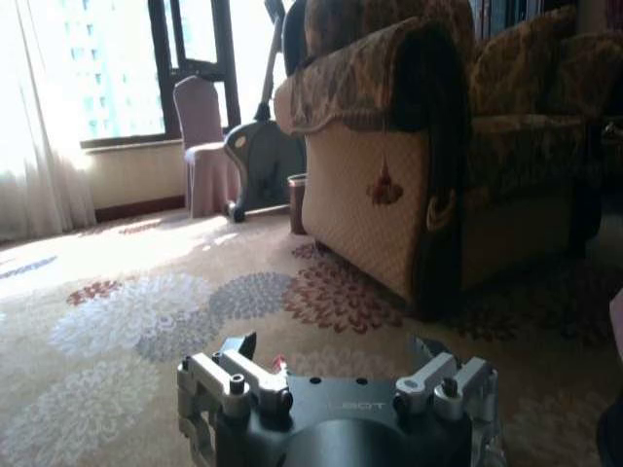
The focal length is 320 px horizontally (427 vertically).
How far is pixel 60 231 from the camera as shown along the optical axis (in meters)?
2.467

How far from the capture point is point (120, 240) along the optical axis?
209.6cm

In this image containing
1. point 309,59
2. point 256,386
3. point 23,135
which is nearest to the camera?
point 256,386

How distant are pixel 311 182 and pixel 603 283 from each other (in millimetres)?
1187

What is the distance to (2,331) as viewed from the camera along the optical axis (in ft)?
3.828

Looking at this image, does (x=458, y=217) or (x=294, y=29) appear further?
(x=294, y=29)

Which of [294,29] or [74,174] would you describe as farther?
[74,174]

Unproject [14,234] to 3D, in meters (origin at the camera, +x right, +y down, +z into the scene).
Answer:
(-2.267, -0.015, 2.372)

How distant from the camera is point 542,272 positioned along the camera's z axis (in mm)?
1224

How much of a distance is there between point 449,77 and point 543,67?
0.681 m

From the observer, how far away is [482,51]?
151.4 cm

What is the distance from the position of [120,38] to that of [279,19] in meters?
1.423

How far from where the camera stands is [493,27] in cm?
265.0

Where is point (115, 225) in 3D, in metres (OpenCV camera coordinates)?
(-1.610, -0.075, 2.531)

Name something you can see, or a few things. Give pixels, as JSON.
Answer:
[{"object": "small red scrap", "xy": [279, 363]}]

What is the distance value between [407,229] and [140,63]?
2817 millimetres

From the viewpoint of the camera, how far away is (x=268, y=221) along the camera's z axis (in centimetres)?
221.3

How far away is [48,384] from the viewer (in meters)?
0.881
